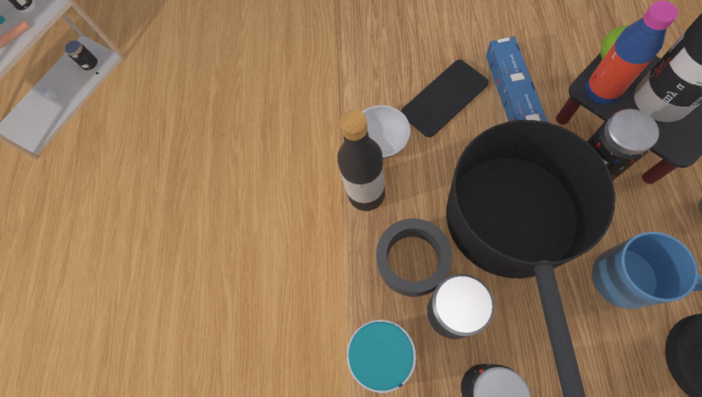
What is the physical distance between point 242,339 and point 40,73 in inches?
55.31

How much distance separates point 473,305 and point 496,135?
245mm

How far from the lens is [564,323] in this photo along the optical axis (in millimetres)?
494

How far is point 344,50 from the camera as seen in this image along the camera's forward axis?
0.81 meters

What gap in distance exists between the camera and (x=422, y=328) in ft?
2.06

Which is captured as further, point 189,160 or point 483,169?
point 189,160

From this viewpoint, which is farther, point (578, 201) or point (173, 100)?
point (173, 100)

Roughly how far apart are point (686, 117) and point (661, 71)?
97 millimetres

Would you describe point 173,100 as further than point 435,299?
Yes

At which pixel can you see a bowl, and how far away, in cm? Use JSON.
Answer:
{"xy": [387, 128], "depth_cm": 73.7}

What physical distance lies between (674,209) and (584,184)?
157 millimetres

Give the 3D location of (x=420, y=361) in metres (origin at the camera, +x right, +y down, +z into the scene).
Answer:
(0.097, 0.228, 0.613)

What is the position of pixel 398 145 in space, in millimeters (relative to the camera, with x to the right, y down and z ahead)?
(78, -88, 719)

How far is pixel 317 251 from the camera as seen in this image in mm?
1430

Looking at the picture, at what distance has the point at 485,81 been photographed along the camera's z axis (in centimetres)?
74.4

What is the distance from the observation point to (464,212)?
2.213 ft

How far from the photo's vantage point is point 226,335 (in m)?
1.37

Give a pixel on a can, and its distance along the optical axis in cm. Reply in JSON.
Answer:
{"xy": [460, 307], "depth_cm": 52.7}

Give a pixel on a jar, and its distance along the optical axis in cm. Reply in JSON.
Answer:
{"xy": [624, 139], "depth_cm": 54.1}

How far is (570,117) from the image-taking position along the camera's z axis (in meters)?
0.69
